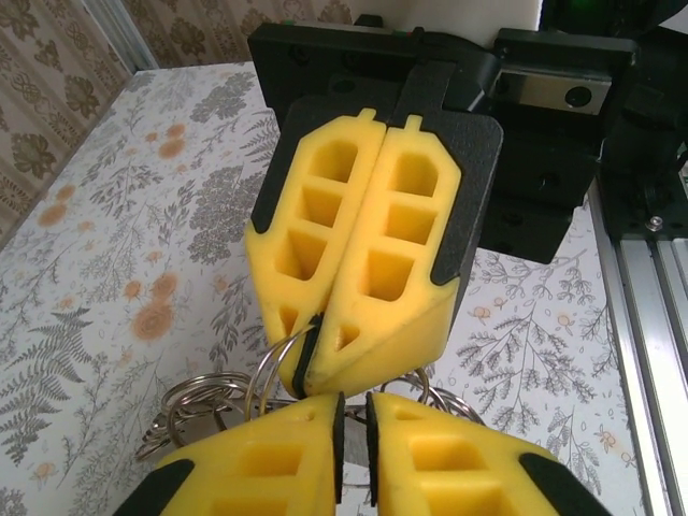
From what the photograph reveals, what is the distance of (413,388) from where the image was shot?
1.138 ft

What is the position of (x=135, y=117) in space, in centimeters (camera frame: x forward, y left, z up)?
(66.7, 34.0, 22.7)

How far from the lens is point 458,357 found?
0.355 metres

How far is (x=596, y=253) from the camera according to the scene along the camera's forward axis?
1.267 feet

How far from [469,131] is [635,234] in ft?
1.232

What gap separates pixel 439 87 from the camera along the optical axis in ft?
0.320

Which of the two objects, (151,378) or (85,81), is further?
(85,81)

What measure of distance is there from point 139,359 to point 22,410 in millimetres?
120

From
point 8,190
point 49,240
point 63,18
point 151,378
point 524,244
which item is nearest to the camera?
point 524,244

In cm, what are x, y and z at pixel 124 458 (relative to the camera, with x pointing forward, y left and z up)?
(35.7, 19.2, -17.2)

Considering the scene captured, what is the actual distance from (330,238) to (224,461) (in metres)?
0.049

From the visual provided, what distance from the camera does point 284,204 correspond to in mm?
98

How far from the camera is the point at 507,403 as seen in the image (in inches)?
12.86

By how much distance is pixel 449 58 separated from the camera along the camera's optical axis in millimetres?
101

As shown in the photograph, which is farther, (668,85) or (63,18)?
(63,18)

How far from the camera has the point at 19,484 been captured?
0.360 metres

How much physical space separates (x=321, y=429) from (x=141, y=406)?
0.375 meters
